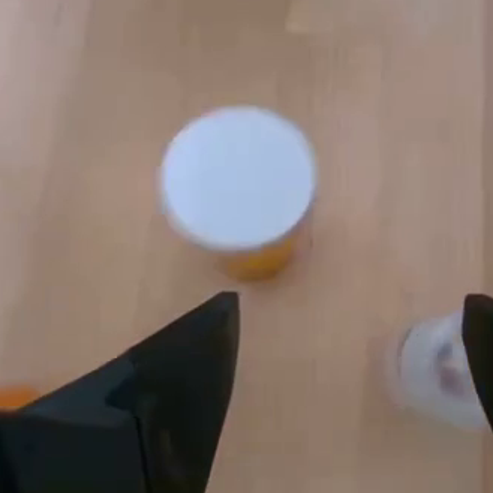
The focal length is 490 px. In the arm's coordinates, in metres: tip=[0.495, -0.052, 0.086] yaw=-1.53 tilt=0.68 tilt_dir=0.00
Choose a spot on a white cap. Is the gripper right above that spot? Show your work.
White cap: pixel (237, 174)
Spot straight below the gripper: (327, 361)
Gap right in the image ≈ -0.029 m
Gap up in the image ≈ 0.045 m
Image right, in the arm's axes = (cos(yaw), sin(yaw)) = (cos(-1.53), sin(-1.53)) = (0.041, -0.999)
Image up, in the arm's axes = (-sin(yaw), cos(yaw)) = (0.999, 0.041)
Move = gap right × image right + gap up × image up = -0.029 × (0.041, -0.999) + 0.045 × (0.999, 0.041) = (0.044, 0.031) m
Target = tip + move = (0.495, -0.052) + (0.044, 0.031) = (0.539, -0.021) m
Length of the move = √(0.044² + 0.031²) = 0.054 m
Lined up (within 0.02 m)? 0.054 ≥ 0.02, so no
